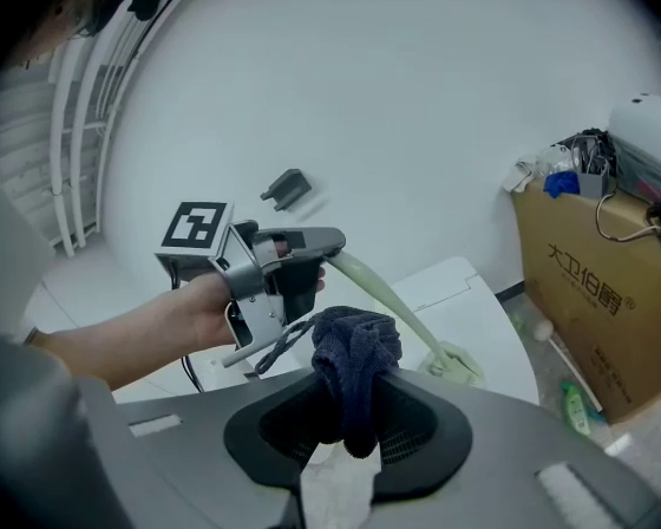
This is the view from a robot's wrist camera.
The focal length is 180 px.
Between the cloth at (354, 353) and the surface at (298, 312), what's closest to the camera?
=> the cloth at (354, 353)
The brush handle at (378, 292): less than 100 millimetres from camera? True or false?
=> false
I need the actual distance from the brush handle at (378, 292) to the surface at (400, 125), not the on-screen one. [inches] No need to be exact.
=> about 26 inches
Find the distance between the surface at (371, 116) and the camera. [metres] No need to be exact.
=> about 0.54 metres
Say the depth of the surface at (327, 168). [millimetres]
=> about 668 millimetres
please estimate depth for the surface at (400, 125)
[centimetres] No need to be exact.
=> about 53 centimetres
